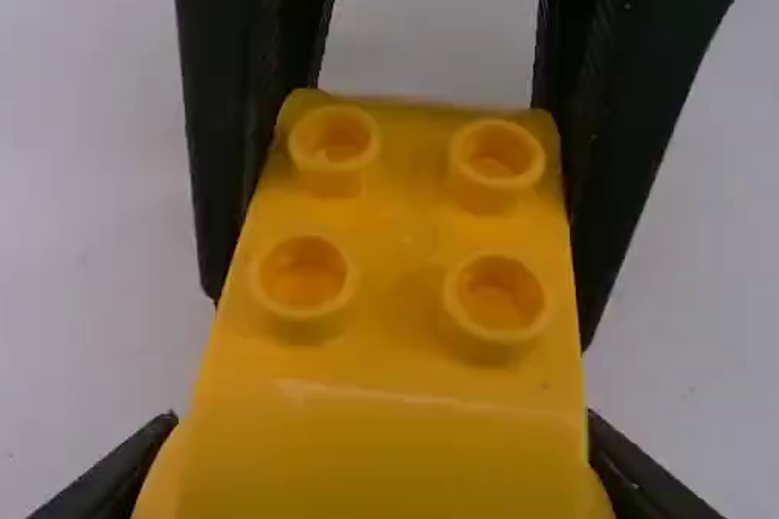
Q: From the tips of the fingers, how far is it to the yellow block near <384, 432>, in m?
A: It's 0.047 m.
